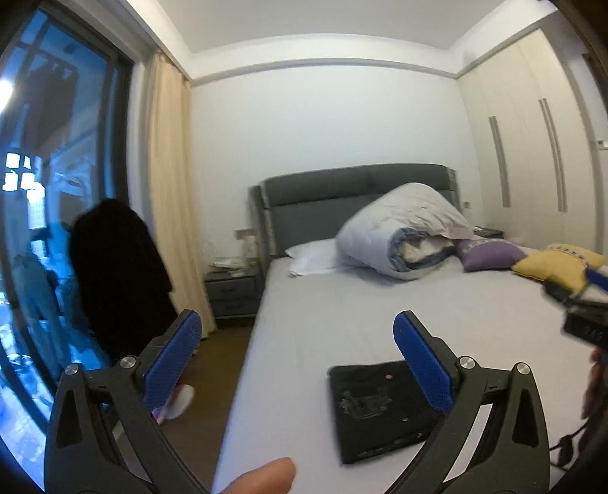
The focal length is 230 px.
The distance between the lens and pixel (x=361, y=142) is 2.06 m.
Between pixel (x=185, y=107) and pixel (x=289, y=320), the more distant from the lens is pixel (x=185, y=107).
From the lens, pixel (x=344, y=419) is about 0.33 m away.
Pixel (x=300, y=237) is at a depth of 2.00 m.
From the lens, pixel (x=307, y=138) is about 2.02 m away.
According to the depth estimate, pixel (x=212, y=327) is 1.83 m from the camera.
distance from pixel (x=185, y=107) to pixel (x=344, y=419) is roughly 2.46 m
